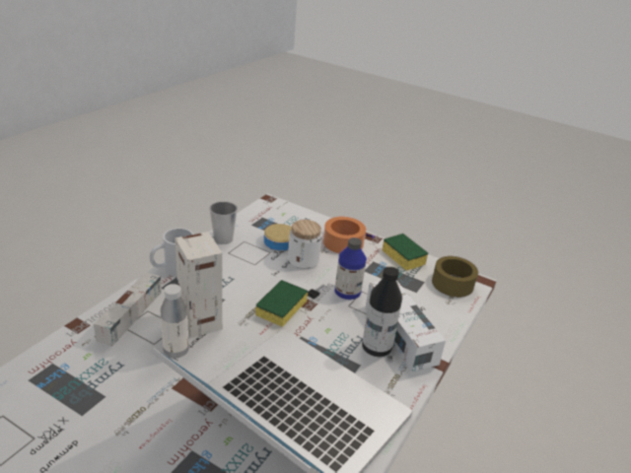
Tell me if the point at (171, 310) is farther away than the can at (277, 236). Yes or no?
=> No.
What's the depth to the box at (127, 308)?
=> Around 1.2 m.
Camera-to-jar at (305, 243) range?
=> Around 1.4 m.
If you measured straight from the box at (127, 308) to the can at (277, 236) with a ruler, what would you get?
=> Around 0.4 m.
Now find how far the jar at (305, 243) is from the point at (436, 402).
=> Around 1.3 m.
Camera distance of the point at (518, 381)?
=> Around 2.5 m.
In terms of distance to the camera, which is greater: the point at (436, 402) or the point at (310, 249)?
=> The point at (436, 402).
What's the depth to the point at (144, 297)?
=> Around 1.2 m.
